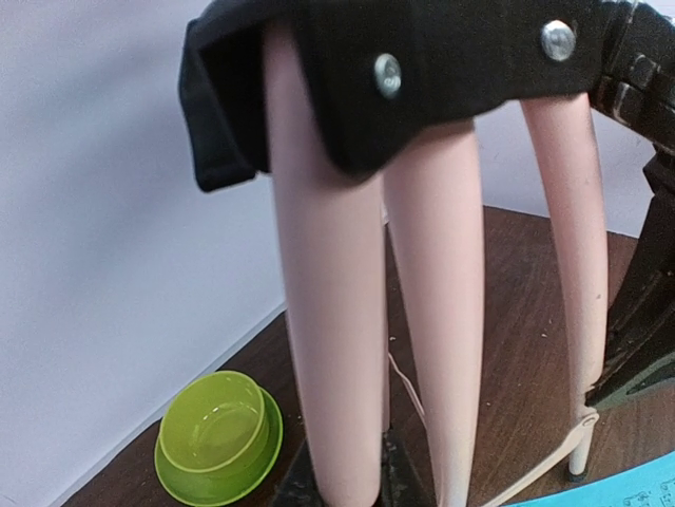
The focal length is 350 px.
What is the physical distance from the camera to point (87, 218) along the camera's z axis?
0.29 meters

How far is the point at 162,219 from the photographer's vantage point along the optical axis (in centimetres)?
35.8

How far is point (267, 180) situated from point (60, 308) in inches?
11.78

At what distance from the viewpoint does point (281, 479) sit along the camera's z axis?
28.4 centimetres

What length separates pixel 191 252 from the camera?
1.290 ft

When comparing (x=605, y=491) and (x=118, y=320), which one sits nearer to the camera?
(x=605, y=491)

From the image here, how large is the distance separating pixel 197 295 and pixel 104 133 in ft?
0.72

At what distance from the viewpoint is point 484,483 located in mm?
239

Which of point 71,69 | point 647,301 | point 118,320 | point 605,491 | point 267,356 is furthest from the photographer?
point 267,356

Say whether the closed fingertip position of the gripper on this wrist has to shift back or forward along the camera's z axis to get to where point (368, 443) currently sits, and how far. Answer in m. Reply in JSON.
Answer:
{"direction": "back", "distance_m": 0.034}

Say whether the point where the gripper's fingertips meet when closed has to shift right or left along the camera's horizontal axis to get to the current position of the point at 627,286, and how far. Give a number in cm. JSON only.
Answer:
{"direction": "right", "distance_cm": 10.1}

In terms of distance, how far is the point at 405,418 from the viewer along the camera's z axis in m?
0.31

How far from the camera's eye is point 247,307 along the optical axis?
468 millimetres

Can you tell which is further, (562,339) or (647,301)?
(562,339)

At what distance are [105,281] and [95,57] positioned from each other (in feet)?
0.77

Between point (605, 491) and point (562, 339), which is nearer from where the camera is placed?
point (605, 491)

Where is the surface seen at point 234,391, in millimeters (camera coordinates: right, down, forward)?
(-114, 129, 336)

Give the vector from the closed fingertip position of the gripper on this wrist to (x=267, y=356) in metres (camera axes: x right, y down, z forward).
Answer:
(-0.098, 0.059, 0.325)

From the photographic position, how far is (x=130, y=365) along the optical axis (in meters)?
0.36

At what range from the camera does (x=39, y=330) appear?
0.887ft

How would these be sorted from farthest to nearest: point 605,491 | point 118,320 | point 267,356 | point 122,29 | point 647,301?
point 267,356 > point 118,320 > point 122,29 > point 605,491 > point 647,301

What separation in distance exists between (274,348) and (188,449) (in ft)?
0.56

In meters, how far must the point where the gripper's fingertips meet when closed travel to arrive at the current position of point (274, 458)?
0.24

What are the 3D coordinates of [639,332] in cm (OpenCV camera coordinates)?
(10.3, 2.4, 9.4)

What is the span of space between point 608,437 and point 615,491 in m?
0.05

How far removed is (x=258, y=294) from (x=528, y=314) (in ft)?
1.14

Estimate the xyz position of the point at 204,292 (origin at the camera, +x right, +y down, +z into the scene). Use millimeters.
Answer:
(-176, 34, 416)
